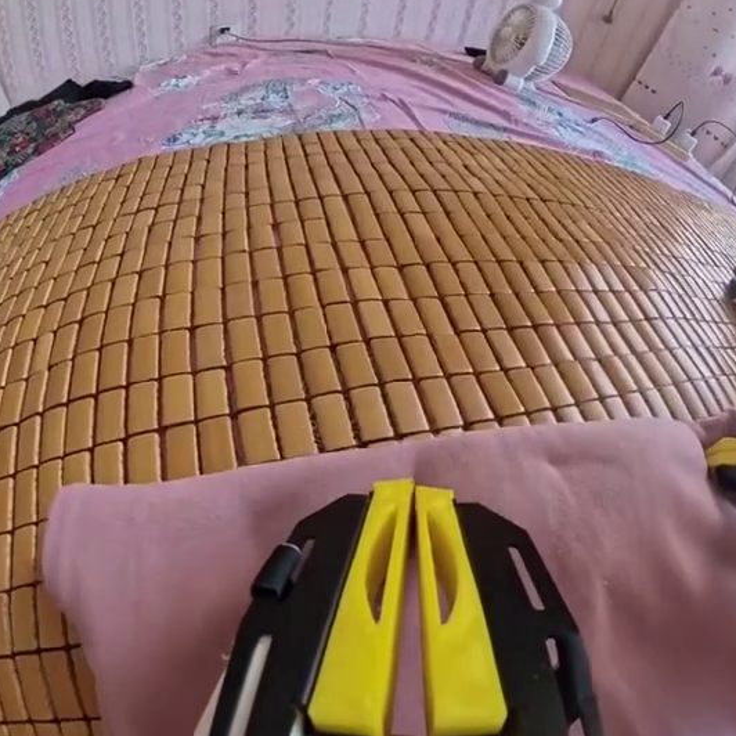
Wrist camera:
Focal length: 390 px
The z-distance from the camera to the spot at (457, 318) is 396 mm.
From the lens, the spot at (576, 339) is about 401 mm away.
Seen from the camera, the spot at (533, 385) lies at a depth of 352 mm.
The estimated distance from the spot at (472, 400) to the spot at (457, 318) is 100 mm.
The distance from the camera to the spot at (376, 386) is 335 mm.
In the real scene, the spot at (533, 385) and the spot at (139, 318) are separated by 391 mm, point to point.
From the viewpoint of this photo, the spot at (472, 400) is 333 mm away.
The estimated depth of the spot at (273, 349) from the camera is 352 mm.
